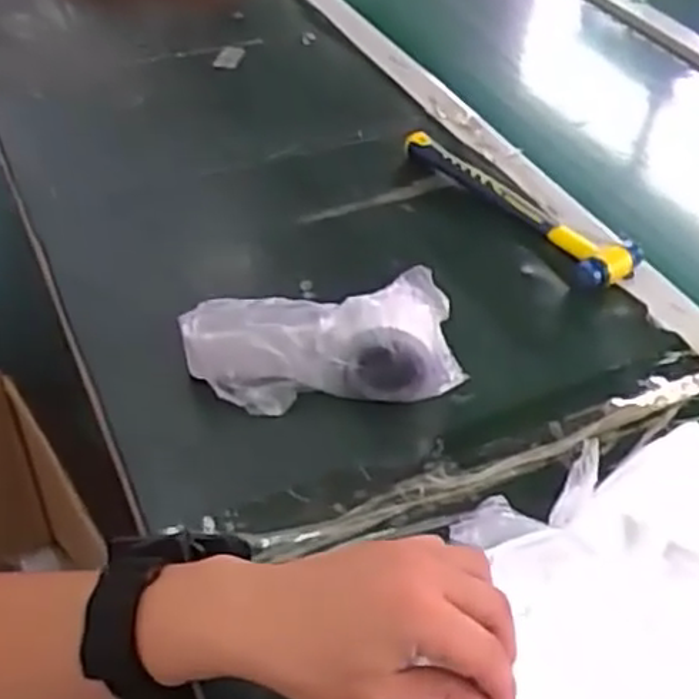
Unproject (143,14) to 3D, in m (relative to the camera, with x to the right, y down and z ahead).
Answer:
(-0.240, -0.389, 1.048)

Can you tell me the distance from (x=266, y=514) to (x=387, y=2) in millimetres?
1296

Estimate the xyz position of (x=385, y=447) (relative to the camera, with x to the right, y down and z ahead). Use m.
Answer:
(0.023, 0.063, 0.587)

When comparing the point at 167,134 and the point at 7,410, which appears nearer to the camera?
the point at 167,134

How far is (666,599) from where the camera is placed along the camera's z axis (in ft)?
1.479

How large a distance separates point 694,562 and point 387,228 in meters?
0.392

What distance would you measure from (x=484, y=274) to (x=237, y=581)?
1.260 ft

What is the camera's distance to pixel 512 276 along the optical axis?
0.711 m

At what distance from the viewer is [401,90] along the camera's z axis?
944 mm

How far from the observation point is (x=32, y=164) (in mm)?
808

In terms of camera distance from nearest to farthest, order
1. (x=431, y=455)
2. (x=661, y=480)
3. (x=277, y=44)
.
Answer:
(x=661, y=480) < (x=431, y=455) < (x=277, y=44)

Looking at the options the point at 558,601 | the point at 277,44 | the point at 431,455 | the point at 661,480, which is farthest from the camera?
the point at 277,44

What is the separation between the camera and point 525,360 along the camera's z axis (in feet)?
2.134

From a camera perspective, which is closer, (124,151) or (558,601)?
(558,601)

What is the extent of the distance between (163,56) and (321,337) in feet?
1.720

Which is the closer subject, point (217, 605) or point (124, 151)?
point (217, 605)

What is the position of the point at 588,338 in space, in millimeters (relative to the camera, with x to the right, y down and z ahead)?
(174, -8, 666)

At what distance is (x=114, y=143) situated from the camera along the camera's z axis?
84.8 cm

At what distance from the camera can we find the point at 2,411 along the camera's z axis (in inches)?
41.23

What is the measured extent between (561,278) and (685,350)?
10.9cm

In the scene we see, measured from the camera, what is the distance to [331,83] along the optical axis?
959 millimetres

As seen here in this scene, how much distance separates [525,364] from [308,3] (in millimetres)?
633

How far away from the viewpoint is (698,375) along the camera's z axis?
0.636m
